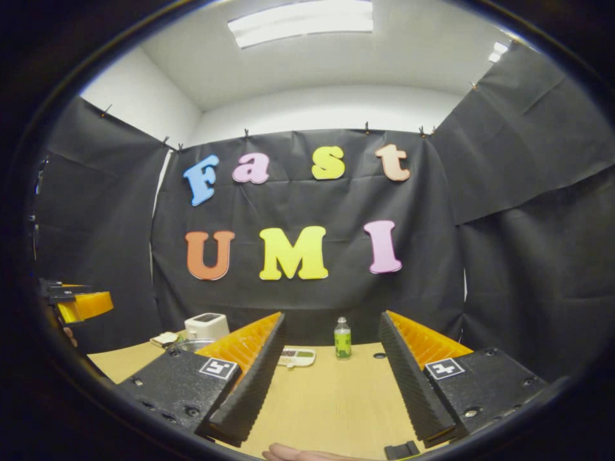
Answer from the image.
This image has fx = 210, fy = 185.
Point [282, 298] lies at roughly 1003 mm from the camera.
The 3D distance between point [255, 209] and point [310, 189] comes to 334 mm.
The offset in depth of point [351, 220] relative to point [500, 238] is 474 mm.
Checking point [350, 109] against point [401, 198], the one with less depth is point [401, 198].
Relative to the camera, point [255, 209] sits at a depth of 1133 mm.
